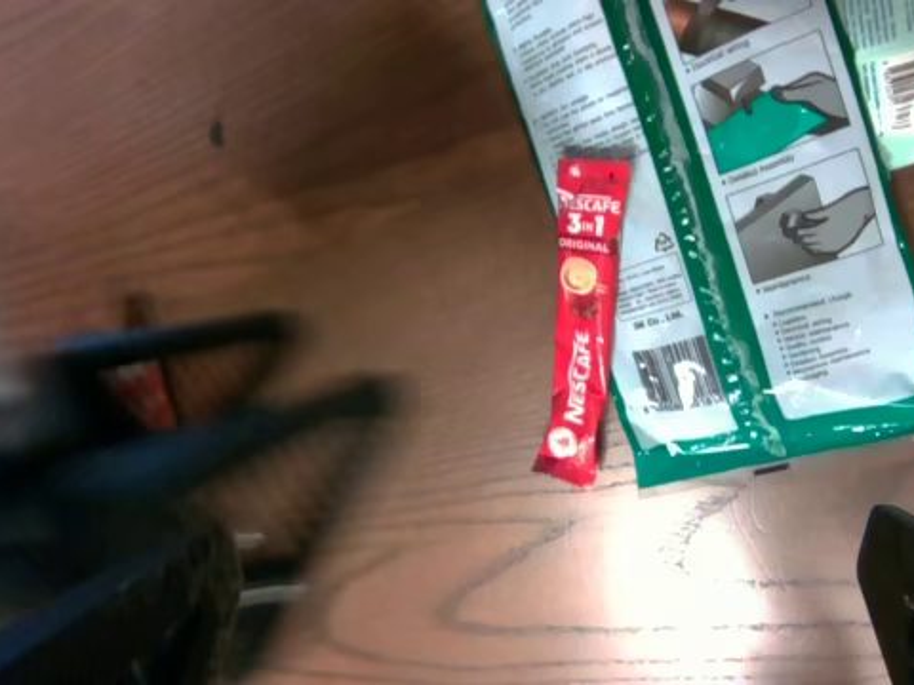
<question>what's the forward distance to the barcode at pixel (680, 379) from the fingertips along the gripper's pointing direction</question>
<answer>17.4 centimeters</answer>
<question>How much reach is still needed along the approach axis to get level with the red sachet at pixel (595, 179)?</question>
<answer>20.4 centimeters</answer>
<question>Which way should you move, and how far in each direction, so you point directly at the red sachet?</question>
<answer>2.4 centimeters right, then 2.3 centimeters up</answer>
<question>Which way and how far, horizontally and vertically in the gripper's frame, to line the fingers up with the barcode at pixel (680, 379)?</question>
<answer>6.3 centimeters right, then 6.1 centimeters down</answer>
